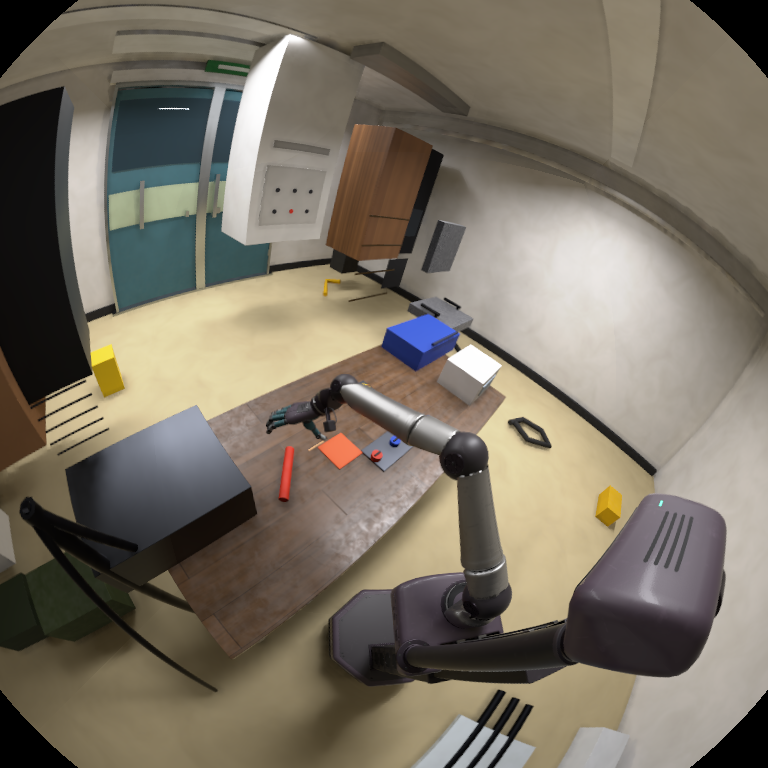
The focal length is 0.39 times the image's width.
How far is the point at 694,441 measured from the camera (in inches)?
88.27

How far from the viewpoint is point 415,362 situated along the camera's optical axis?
169.7cm

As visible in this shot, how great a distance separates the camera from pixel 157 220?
2.294 meters

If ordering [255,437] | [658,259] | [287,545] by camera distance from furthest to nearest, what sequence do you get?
[658,259] → [255,437] → [287,545]

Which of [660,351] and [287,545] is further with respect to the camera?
[660,351]

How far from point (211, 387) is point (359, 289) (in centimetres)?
289.5

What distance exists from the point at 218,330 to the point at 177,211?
1591mm

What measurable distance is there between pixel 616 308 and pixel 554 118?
88.67 inches

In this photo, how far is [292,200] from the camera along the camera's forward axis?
2.226 m

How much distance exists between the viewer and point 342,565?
0.812m

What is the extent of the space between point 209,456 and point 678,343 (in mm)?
4359

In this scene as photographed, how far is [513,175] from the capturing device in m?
2.857

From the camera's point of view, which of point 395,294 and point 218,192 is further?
point 395,294

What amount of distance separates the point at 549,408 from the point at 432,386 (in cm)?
247.2

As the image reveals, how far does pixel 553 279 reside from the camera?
3.118 metres

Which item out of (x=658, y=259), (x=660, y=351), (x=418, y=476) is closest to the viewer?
(x=418, y=476)

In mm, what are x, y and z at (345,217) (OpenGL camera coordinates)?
(-436, 1886, -2971)

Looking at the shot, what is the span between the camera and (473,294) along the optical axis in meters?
3.921

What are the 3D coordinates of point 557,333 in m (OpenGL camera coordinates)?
(2.242, 0.653, -3.336)

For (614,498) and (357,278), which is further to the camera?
(357,278)

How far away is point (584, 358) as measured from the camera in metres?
3.194

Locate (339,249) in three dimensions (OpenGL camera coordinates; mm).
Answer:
(-523, 1580, -3207)

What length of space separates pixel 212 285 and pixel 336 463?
11.692 feet
